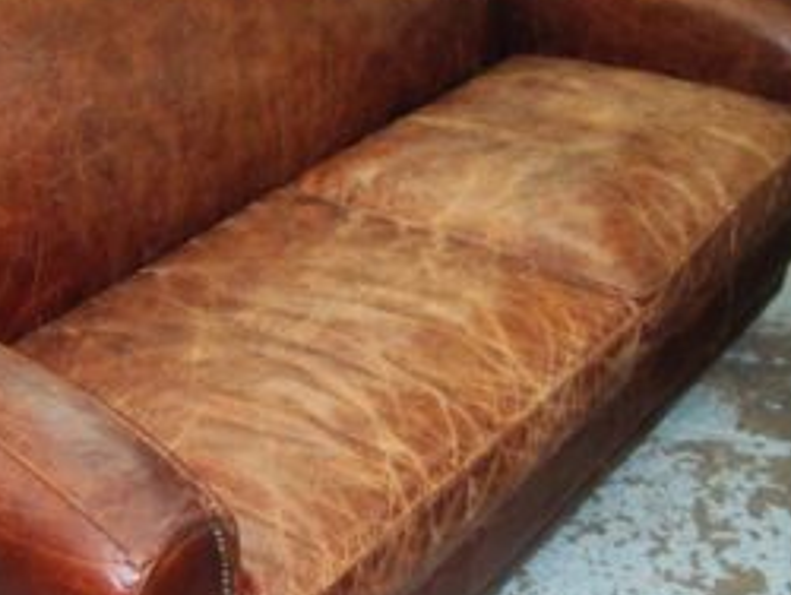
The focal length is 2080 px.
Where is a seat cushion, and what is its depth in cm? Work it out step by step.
Pixel: (343, 400)
Edges: (33, 356), (628, 368)
Size in pixels = √((628 − 33)² + (368 − 356)²) = 595 px
Real size ≈ 76.1 cm
Depth = focal length × real size ÷ size in pixels = 2080 × 76.1 ÷ 595 = 266.0 cm
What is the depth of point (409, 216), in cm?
304.8
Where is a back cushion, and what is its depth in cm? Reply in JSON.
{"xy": [64, 80], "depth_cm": 279.1}
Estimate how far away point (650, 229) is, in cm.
296.7
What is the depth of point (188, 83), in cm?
295.5
